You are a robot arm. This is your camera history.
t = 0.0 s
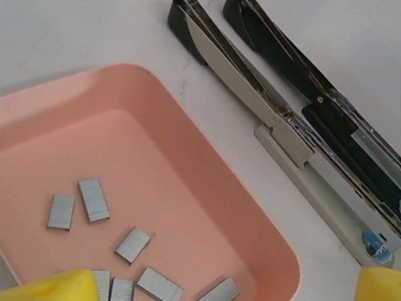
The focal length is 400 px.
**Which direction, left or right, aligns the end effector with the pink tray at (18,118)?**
left

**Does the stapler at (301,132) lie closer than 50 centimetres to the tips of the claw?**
yes

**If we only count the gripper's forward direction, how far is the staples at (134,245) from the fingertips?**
11.5 centimetres

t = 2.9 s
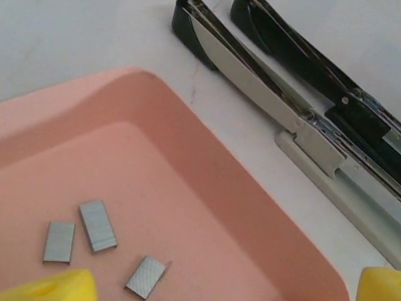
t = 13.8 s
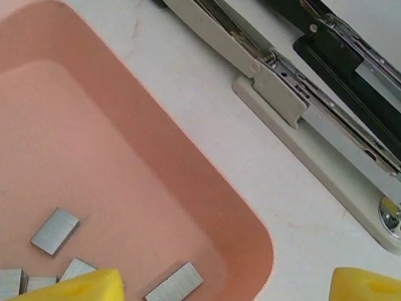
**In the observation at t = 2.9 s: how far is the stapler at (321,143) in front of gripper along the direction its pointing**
18.0 centimetres

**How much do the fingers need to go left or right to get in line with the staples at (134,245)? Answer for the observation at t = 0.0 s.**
5.4 centimetres to the left

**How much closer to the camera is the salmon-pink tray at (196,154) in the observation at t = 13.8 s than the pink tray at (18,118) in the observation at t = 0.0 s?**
4.6 centimetres

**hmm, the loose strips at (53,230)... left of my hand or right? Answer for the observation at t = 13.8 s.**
left

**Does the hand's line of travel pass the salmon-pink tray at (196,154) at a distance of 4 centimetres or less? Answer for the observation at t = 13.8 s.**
yes

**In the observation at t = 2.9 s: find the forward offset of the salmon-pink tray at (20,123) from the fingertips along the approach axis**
11.2 centimetres

